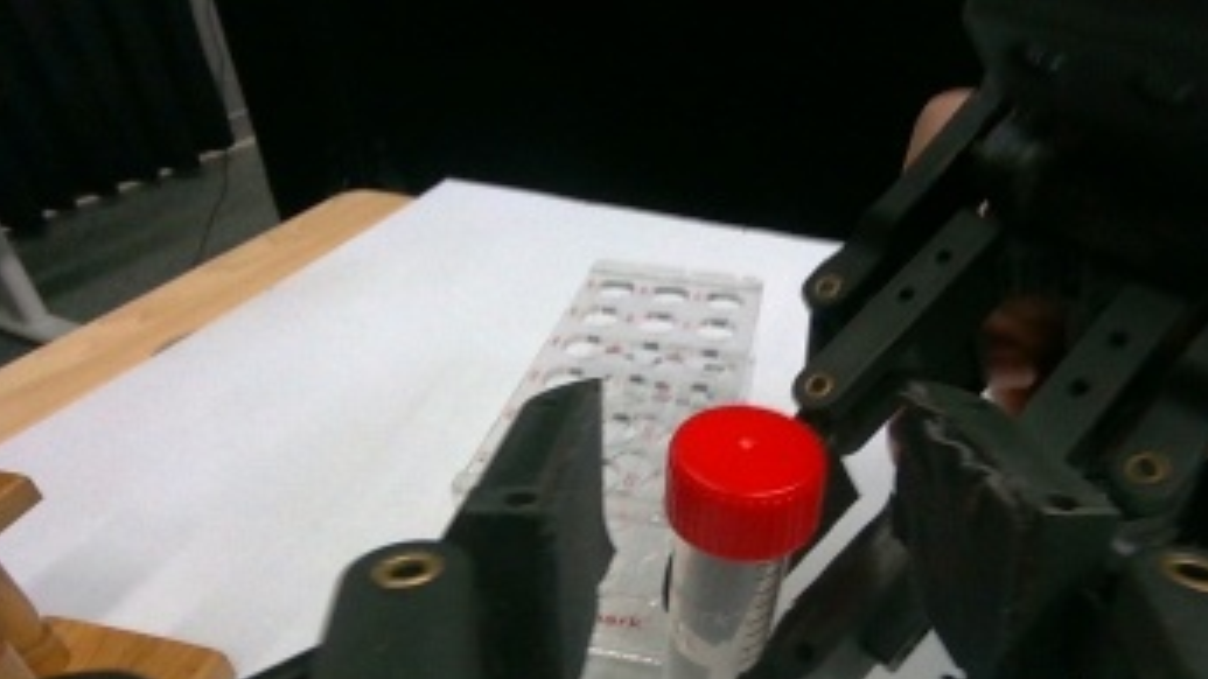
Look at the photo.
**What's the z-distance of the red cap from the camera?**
about 3.9 inches

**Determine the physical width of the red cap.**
about 0.8 inches

